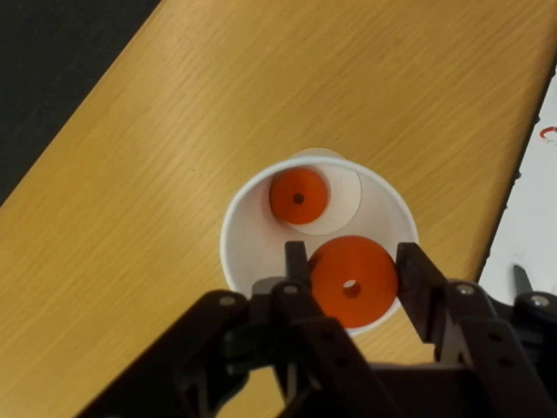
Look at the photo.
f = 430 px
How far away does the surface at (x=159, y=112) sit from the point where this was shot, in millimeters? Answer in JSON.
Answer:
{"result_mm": 286}
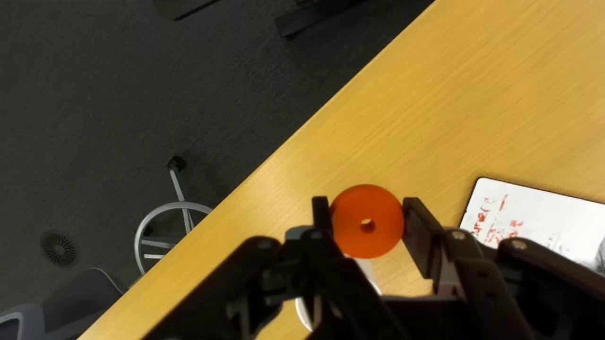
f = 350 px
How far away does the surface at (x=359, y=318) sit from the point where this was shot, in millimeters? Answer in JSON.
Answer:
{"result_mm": 78}
